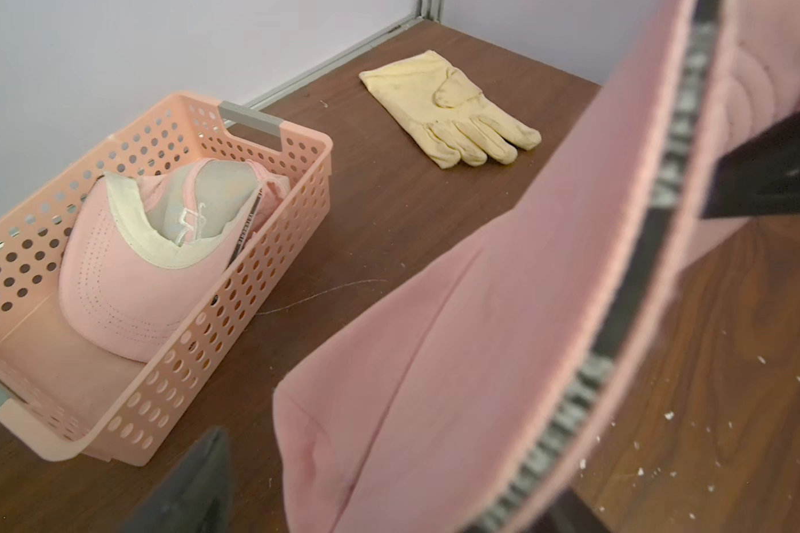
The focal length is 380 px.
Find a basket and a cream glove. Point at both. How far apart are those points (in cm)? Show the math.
Basket: at (73, 398), depth ≈ 30.3 cm
Cream glove: at (454, 122), depth ≈ 49.5 cm
Difference across the image ≈ 42.9 cm
Depth difference = 49.5 - 30.3 = 19.2 cm
Straight-line distance = sqrt(difference across the image^2 + depth difference^2) = sqrt(42.9^2 + 19.2^2) = 47.0 cm
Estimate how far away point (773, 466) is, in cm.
26.5
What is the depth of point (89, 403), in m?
0.300
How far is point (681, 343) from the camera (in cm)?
32.0
